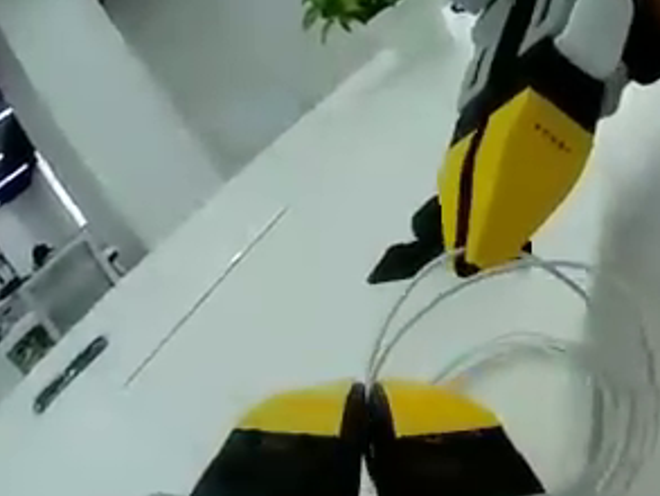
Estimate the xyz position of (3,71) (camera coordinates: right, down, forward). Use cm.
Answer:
(-207.1, -98.3, 230.8)

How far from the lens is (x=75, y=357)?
0.637 meters

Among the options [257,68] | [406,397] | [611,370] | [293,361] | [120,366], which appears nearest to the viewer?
[406,397]

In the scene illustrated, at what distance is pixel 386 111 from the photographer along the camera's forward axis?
671 mm

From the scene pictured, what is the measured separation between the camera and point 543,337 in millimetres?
176

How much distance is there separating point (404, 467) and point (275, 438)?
1.03 inches

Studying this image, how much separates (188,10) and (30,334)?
243.7cm

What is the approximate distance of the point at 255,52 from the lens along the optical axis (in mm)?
2968

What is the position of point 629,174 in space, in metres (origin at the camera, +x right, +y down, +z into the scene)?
(0.153, -0.032, 0.208)

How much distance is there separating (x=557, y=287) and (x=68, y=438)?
44.5 centimetres

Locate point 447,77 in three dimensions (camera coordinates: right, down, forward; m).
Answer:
(0.159, -0.227, 0.599)

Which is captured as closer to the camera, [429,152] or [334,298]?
[334,298]

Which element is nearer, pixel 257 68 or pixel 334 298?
pixel 334 298

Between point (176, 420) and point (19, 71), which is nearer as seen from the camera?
point (176, 420)

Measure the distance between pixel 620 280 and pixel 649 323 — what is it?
0.029 metres

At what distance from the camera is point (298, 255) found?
421 millimetres

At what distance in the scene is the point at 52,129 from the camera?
2.332 m

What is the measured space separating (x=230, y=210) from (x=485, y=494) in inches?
29.93

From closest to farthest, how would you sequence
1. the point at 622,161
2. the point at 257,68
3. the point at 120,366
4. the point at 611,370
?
the point at 611,370 < the point at 622,161 < the point at 120,366 < the point at 257,68

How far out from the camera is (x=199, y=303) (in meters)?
0.489

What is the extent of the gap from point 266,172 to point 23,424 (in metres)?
0.622

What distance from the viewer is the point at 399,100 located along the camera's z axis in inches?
26.69

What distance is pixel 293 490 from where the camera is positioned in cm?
7.5
